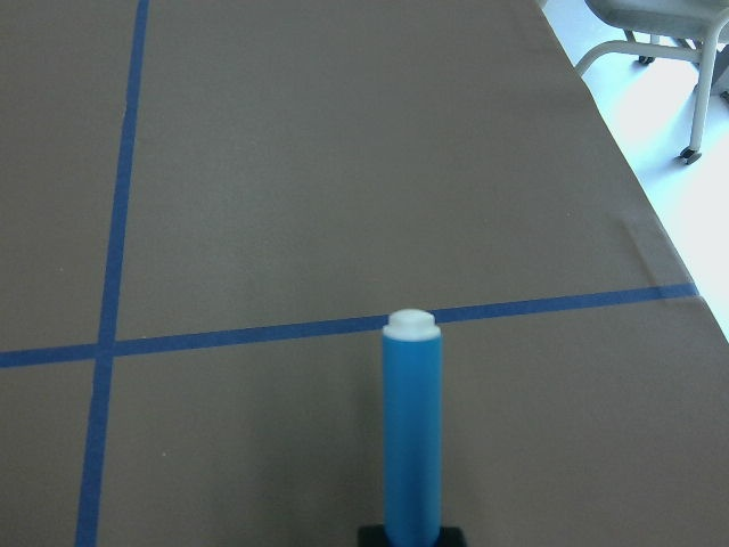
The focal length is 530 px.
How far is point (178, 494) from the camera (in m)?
0.28
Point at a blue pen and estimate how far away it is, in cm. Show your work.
Position in the image: (411, 335)
Opposite edges: (384, 428), (440, 428)
Apparent size = 440 - 384 = 56 px
Actual size: about 2.0 cm
Depth = focal length * actual size / apparent size = 530 * 2.0 / 56 = 18.9 cm
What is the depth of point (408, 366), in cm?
18.4
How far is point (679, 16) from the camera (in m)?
1.36
